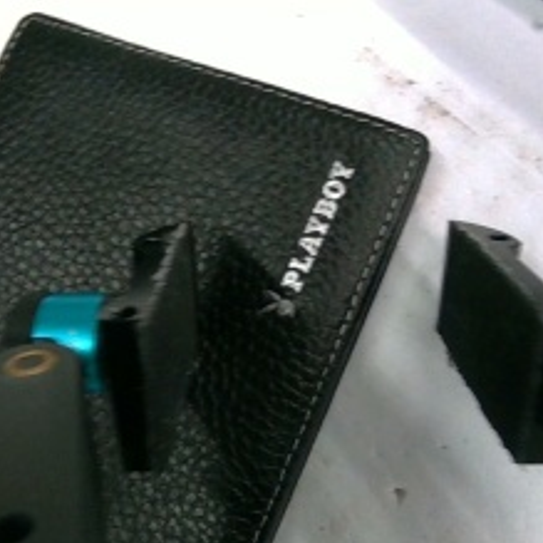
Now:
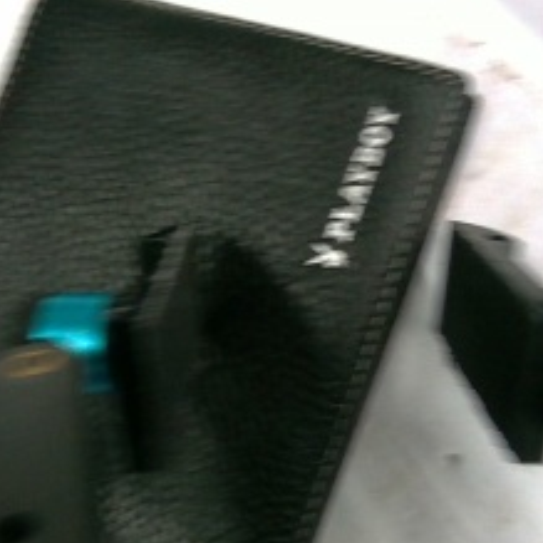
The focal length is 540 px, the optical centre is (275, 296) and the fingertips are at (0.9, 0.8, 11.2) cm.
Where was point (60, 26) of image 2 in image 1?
[34, 62]
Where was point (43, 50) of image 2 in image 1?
[15, 85]
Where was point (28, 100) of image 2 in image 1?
out of view
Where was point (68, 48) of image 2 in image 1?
[40, 84]
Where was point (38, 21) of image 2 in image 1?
[11, 55]
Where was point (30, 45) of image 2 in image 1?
[1, 79]
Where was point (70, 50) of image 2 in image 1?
[42, 87]
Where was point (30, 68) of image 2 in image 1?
[0, 101]
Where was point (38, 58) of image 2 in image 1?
[9, 92]
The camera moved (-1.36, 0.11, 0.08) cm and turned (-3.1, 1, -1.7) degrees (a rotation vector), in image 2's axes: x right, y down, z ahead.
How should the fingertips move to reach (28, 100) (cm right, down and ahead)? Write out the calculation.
Match in image 1: out of view, so can't triangulate
Depth ≈ 11.8 cm
Right of the camera = (x − centre x) × depth / focal length = (28 − 275) × 11.8 / 540 = -5.4 cm
Down from the camera = (y − centre y) × depth / focal length = (100 − 296) × 11.8 / 540 = -4.3 cm
Offset = (right, down, depth) − fingertips = (-5.4, -4.3, 11.8) − (0.9, 0.8, 11.2) = (-6.3, -5.1, 0.6) cm
Between the fingers? no
